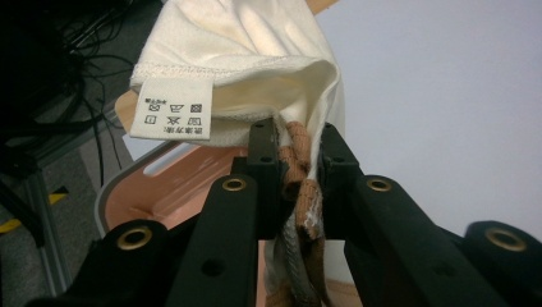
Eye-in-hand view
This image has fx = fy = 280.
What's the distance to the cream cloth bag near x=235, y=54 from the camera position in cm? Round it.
Roughly 11 centimeters.

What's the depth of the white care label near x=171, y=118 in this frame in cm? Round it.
Roughly 9 centimeters.

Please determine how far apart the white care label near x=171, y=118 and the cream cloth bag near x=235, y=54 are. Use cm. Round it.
Roughly 4 centimeters.

